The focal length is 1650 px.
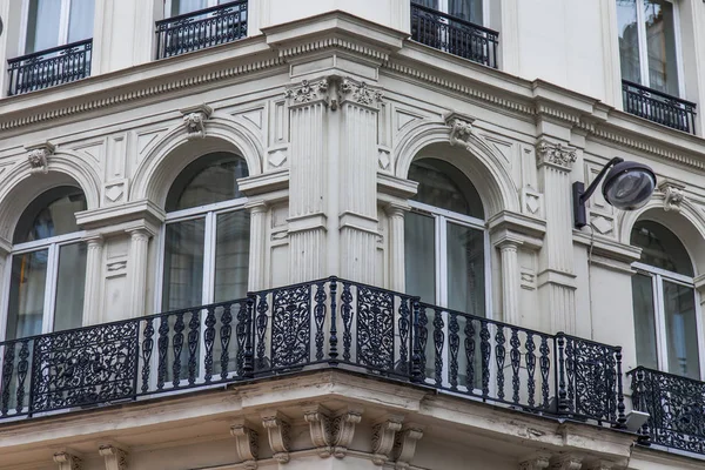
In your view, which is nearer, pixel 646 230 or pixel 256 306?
pixel 256 306

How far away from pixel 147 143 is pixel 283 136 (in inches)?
63.0

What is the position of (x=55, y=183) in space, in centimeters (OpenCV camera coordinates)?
(-314, -54, 1744)

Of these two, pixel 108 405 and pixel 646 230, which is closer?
pixel 108 405

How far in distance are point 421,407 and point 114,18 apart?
577 centimetres

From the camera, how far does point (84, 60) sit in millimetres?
17688

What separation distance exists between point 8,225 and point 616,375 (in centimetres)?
657

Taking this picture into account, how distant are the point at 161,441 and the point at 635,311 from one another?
18.5ft

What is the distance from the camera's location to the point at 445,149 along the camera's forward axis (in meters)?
16.8

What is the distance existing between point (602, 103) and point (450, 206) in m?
2.09

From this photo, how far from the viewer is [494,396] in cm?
1570

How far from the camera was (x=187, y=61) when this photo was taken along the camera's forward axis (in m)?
16.7

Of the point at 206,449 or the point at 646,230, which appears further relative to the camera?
the point at 646,230

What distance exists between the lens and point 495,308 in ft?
54.5

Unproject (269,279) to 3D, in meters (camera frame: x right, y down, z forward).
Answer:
(-0.79, 0.42, 15.63)

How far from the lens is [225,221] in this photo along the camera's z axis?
54.4ft

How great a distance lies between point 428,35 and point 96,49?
11.6ft

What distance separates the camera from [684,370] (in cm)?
1805

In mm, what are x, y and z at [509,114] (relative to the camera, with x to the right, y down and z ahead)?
(1638, -1257, 17188)

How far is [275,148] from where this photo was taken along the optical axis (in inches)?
632

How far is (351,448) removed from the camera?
14430mm
